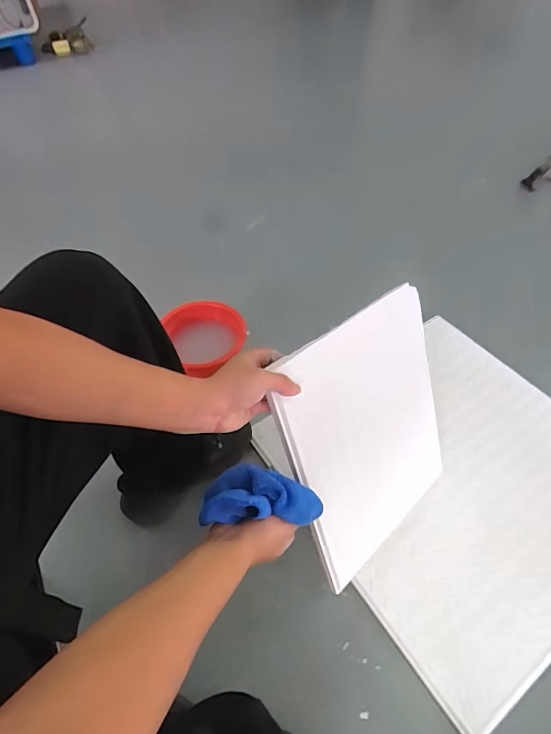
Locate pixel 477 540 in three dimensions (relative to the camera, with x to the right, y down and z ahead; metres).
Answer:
(0.351, 0.300, 0.695)

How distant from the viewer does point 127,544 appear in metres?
0.702

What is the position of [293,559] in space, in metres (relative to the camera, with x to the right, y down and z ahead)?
(0.030, 0.326, 0.680)

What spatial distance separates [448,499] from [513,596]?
0.170 metres

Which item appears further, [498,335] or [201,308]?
[498,335]

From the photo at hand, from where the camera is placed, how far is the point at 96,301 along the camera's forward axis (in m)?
0.480

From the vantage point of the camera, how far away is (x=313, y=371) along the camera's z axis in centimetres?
50.5

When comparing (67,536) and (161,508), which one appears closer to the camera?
(67,536)

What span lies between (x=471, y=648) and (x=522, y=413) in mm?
456

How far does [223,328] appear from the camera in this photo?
0.946 metres

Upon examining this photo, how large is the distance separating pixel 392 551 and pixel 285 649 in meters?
0.231

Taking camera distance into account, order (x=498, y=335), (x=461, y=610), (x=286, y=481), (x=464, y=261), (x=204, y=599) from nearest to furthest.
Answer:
(x=204, y=599) → (x=286, y=481) → (x=461, y=610) → (x=464, y=261) → (x=498, y=335)

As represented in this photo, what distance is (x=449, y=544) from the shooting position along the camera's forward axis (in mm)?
693

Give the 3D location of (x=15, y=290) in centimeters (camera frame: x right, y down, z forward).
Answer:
(-29.0, -8.6, 44.6)

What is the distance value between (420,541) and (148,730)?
555 millimetres

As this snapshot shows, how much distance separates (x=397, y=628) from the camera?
625 millimetres

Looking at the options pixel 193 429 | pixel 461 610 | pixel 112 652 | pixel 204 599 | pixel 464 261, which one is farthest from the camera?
pixel 464 261

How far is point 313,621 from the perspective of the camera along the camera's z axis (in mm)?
643

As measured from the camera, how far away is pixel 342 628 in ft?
2.084

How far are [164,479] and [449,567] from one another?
0.504m

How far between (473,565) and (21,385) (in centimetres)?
71.4

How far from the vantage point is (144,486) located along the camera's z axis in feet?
2.269

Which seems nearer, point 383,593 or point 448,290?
point 383,593
